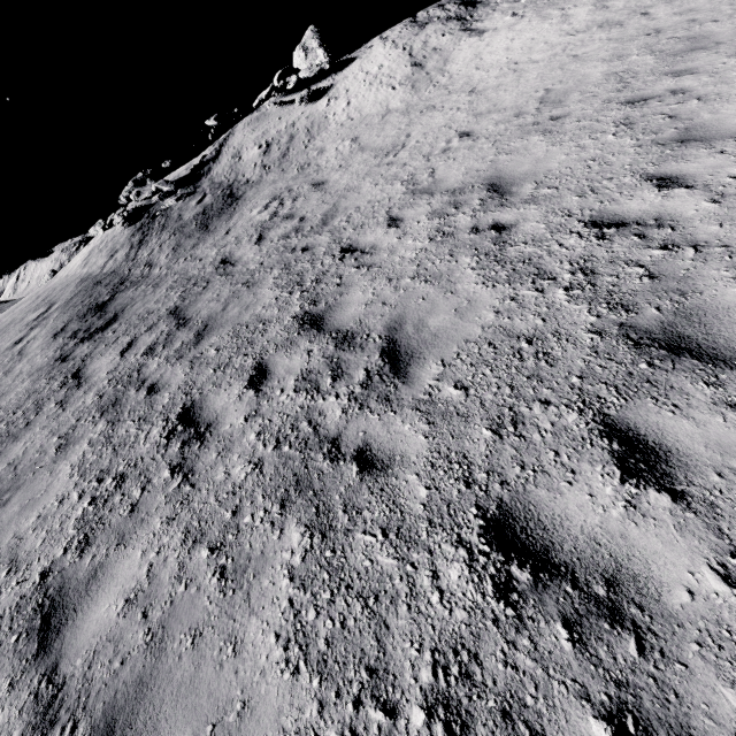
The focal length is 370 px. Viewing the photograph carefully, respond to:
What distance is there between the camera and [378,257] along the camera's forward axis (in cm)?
632

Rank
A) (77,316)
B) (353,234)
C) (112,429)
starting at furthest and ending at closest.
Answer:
(77,316) → (353,234) → (112,429)

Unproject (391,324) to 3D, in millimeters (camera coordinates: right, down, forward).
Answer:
(301, -551, 4699)

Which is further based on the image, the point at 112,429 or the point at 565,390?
the point at 112,429

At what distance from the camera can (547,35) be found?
464 inches

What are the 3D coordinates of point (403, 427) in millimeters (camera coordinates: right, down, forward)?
(326, 550, 3420)

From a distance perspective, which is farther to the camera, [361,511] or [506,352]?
[506,352]

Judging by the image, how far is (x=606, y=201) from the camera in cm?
488

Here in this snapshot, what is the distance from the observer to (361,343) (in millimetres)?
4645

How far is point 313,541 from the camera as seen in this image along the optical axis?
2904 millimetres

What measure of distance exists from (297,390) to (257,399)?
558mm

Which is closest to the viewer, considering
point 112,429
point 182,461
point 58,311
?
point 182,461

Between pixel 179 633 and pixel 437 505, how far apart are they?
84.0 inches

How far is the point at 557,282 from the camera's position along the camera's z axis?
414 cm

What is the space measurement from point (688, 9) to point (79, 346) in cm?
1646

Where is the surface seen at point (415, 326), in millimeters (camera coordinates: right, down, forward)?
(583, -513, 4496)

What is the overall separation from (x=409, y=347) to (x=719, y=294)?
2815 millimetres

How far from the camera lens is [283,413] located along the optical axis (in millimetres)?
4188

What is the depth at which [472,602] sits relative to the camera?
225 centimetres

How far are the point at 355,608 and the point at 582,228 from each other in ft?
16.2

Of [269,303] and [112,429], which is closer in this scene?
[112,429]

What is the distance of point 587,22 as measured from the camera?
11.1 metres

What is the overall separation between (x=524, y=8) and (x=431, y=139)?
10.4 m
